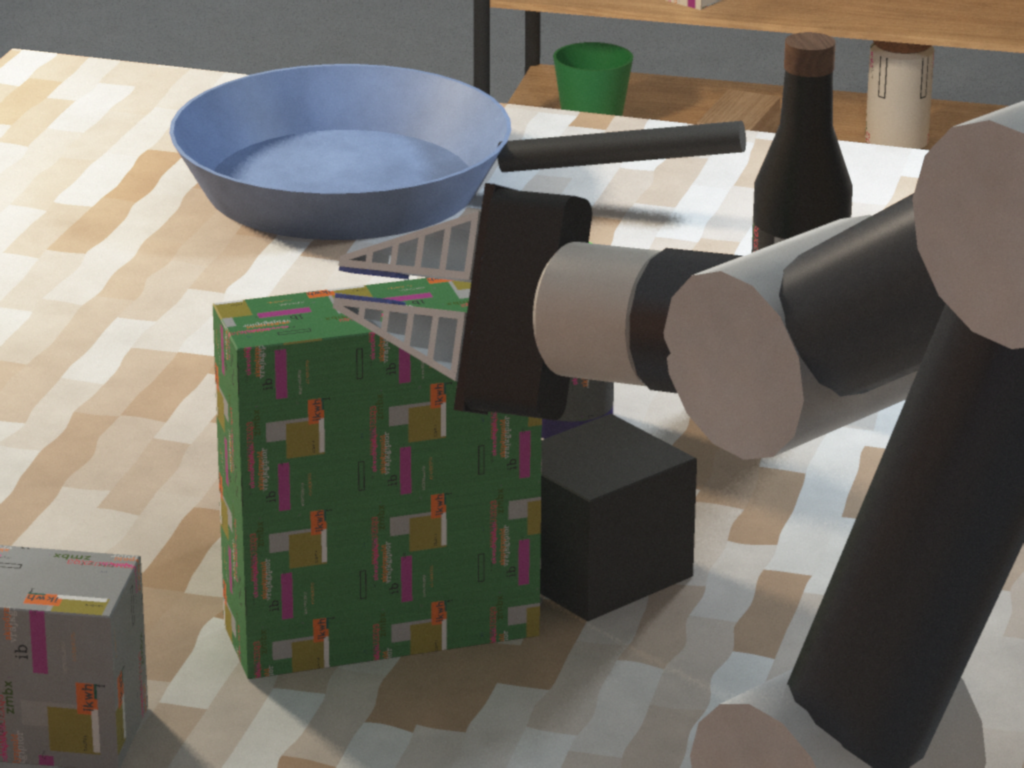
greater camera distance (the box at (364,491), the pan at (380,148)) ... The pan
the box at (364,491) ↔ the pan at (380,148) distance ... 0.7m
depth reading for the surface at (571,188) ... 2.4m
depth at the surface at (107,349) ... 2.2m
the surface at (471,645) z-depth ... 1.9m
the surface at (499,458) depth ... 1.8m
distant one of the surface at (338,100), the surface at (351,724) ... The surface at (338,100)
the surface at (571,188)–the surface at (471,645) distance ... 0.6m
